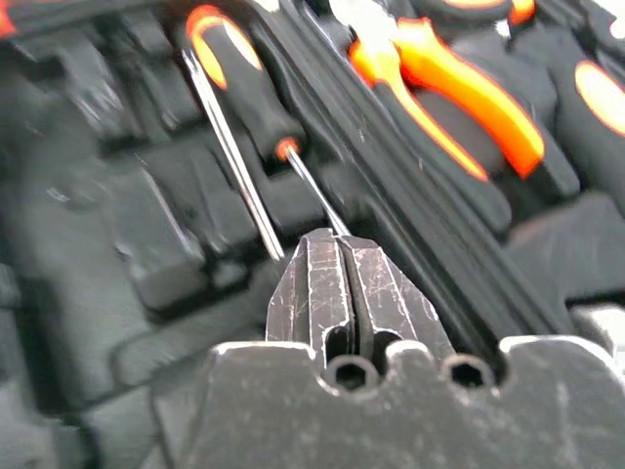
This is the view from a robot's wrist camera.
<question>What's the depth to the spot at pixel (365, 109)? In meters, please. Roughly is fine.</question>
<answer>Around 0.14 m</answer>
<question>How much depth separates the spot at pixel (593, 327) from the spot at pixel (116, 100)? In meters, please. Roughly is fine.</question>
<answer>Around 0.05 m</answer>
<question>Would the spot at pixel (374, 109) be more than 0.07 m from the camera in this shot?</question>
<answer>Yes</answer>
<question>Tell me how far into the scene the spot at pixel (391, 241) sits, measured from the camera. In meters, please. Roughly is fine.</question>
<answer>Around 0.13 m</answer>
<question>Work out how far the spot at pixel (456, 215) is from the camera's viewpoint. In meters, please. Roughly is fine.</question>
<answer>Around 0.12 m</answer>
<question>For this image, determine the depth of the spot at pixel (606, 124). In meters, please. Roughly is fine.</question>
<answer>Around 0.15 m</answer>
